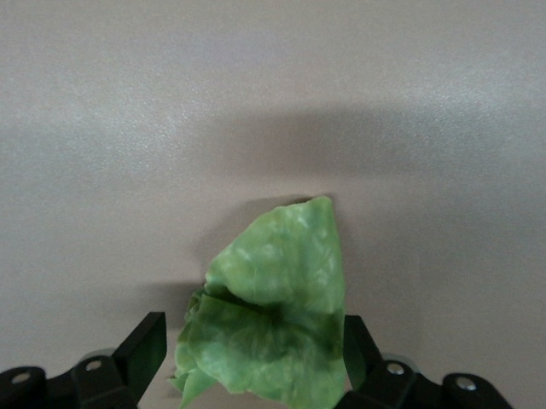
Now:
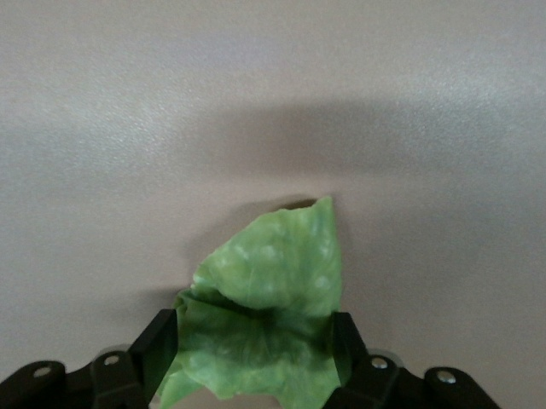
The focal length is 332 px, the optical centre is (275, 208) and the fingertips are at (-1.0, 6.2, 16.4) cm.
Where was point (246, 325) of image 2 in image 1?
[255, 319]
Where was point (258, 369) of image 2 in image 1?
[266, 364]
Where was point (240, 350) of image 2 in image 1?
[248, 343]
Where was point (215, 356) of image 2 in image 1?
[226, 349]
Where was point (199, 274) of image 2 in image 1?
[210, 274]
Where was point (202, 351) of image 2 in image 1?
[214, 344]
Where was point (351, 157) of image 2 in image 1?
[360, 164]
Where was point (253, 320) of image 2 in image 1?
[262, 315]
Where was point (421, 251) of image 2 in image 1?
[424, 253]
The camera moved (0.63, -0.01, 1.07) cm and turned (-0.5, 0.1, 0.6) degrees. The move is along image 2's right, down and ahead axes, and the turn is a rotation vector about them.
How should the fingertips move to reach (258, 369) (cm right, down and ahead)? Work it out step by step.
Same point in image 1: (266, 364)
Lens distortion: small
Corrected for the turn = (266, 364) rotated by (0.5, -0.1, -0.6) degrees = (267, 361)
Disparity in x = 267 - 258 = 9 px, too small to triangulate
Estimated depth ≈ 14.4 cm
Right of the camera = (x - centre x) × depth / focal length = (258 - 275) × 14.4 / 332 = -0.7 cm
Down from the camera = (y - centre y) × depth / focal length = (369 - 208) × 14.4 / 332 = 7.0 cm
Offset = (right, down, depth) - fingertips = (-0.7, 7.0, 14.4) - (-1.0, 6.2, 16.4) = (0.3, 0.8, -2.0) cm
Would the fingertips close on that exact spot? yes
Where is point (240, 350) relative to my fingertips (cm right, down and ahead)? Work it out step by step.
Same point in image 1: (248, 343)
Lens distortion: small
Corrected for the turn = (248, 343) rotated by (0.5, -0.1, -0.6) degrees = (249, 340)
Disparity in y = 340 - 350 = -10 px
Pixels from centre = 340 - 208 = 132 px
Depth = (focal length × move down - pixels from centre × move ahead) / disparity = (332 × (-0.01) - 132 × 1.07) / (-10) = (-3.32 - 141.24) / (-10) = -144.56 / (-10) = 14.5 cm
Right of the camera = (x - centre x) × depth / focal length = (240 - 275) × 14.5 / 332 = -1.5 cm
Down from the camera = (y - centre y) × depth / focal length = (350 - 208) × 14.5 / 332 = 6.2 cm
Offset = (right, down, depth) - fingertips = (-1.5, 6.2, 14.5) - (-1.0, 6.2, 16.4) = (-0.5, 0.0, -1.9) cm
Would the fingertips close on that exact spot? yes
